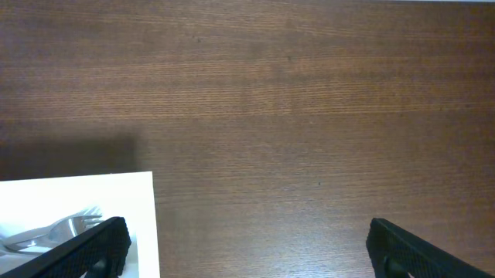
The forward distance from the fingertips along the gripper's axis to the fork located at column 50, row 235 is 12.5 cm.
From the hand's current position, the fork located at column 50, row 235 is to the left.
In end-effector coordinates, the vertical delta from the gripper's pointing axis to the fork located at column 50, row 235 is 13.5 cm down.
